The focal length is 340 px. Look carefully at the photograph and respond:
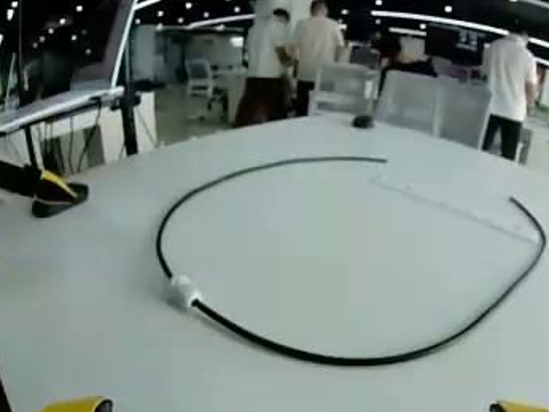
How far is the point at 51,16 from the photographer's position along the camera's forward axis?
398.0 cm

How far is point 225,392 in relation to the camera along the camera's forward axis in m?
0.198

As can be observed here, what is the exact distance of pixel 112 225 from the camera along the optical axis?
0.405 m

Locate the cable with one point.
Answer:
(306, 353)

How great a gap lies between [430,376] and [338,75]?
2.950 metres

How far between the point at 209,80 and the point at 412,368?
479.6cm

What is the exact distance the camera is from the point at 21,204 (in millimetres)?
472

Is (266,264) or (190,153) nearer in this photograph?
(266,264)

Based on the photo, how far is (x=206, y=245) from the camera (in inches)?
14.41

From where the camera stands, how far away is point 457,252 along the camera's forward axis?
369 mm

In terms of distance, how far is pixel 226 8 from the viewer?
535.9 cm

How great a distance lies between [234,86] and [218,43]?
5.413 feet

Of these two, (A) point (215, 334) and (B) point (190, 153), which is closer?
(A) point (215, 334)

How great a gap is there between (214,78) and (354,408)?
4880mm

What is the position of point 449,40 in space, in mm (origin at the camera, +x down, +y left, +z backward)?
(-1743, -1735, -2816)

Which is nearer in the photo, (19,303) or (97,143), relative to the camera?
(19,303)

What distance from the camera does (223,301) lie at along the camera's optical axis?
284mm

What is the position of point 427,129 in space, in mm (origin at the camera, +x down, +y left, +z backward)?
(-295, -558, -1140)
